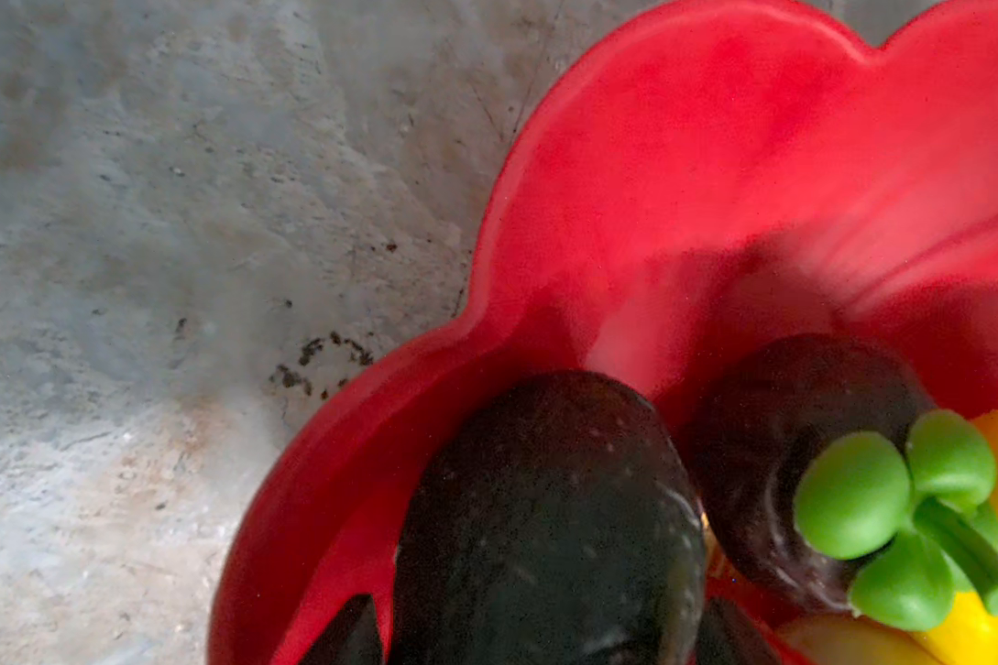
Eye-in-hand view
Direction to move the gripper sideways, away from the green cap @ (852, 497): left.
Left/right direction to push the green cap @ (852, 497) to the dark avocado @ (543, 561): left.
